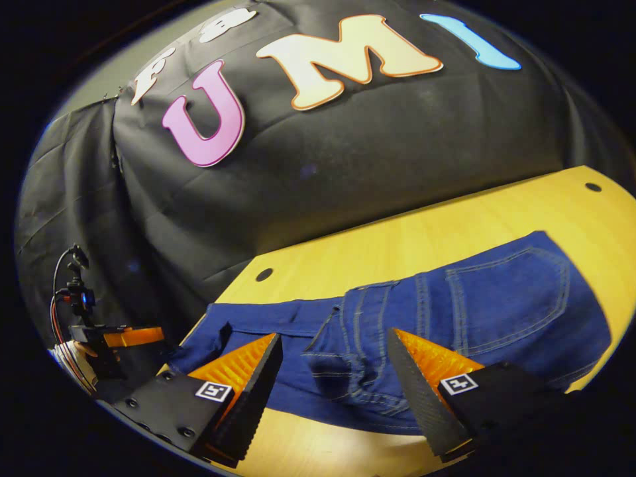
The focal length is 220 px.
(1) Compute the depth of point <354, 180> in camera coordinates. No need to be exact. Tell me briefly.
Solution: Along the camera's viewing axis, point <354, 180> is 0.45 m out.
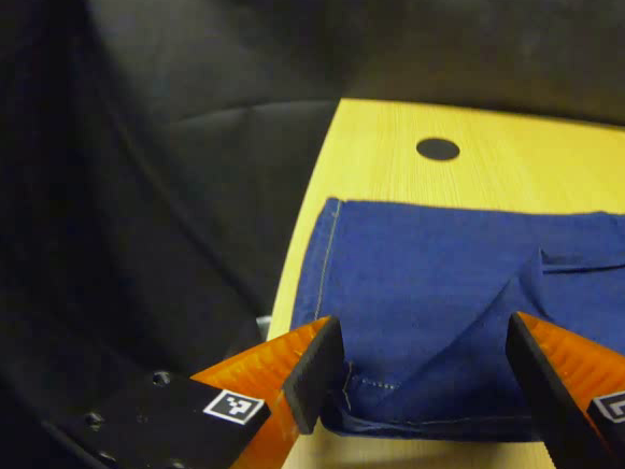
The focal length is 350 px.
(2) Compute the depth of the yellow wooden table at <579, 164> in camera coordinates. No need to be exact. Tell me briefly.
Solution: Along the camera's viewing axis, the yellow wooden table at <579, 164> is 0.33 m out.
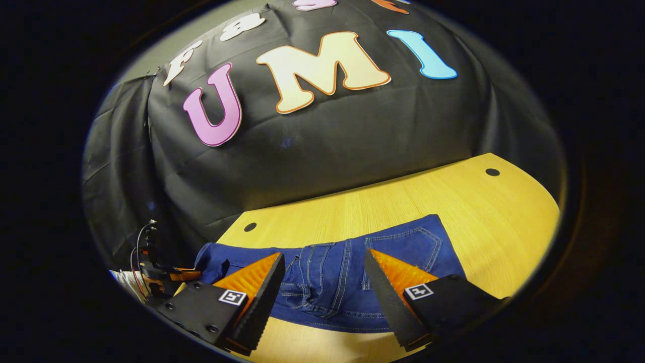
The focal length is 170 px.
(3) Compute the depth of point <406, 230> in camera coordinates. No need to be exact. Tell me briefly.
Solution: Along the camera's viewing axis, point <406, 230> is 0.25 m out.
